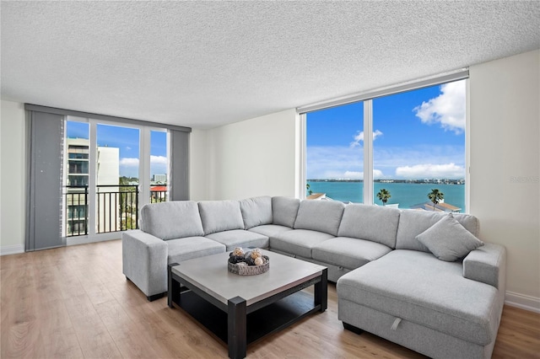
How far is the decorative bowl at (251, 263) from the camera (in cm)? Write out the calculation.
Edge pixels: (227, 261), (269, 263)
Actual size ≈ 35.7 cm
Apparent size = √((269 − 227)² + (263 − 261)²) = 42 px
Focal length ≈ 270 px
Depth = focal length × actual size ÷ apparent size = 270 × 35.7 ÷ 42 = 229.5 cm
